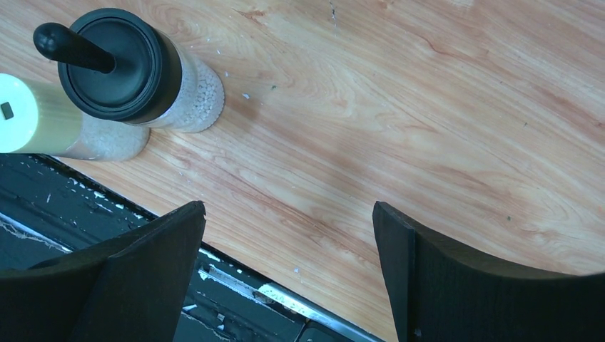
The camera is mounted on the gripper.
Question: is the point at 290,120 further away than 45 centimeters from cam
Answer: no

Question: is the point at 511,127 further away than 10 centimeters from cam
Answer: yes

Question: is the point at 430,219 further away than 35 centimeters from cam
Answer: no

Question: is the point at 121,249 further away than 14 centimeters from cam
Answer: no

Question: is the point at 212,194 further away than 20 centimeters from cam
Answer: yes

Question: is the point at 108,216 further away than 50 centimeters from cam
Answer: no

